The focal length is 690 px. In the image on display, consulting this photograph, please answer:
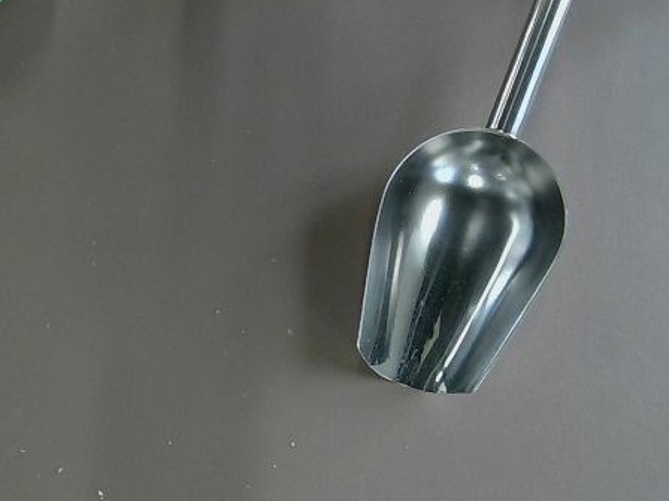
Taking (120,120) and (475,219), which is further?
(120,120)

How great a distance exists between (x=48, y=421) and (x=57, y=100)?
0.612 ft

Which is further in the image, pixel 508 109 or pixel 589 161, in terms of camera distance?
pixel 589 161

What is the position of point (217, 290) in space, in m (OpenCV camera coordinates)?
(-0.067, 0.023, 0.397)

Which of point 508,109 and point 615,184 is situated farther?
point 615,184

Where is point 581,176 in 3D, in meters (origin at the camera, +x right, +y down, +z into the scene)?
(0.142, -0.043, 0.397)

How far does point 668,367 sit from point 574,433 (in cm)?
6.5

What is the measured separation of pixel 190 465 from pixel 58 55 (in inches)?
9.91

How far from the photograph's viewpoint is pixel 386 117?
0.403 meters

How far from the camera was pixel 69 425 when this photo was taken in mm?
393

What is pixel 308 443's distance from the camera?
389 millimetres

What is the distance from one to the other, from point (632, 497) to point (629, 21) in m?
0.273

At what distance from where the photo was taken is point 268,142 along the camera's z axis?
0.403 meters

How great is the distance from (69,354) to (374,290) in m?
0.179

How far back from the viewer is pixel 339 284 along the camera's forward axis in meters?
0.396

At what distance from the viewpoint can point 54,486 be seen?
0.391 m

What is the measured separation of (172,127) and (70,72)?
2.72 inches

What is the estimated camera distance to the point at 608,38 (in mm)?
403

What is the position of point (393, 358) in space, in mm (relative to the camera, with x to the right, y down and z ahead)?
(33, 60, 381)

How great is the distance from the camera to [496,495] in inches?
15.14

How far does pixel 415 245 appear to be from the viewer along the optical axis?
14.69 inches
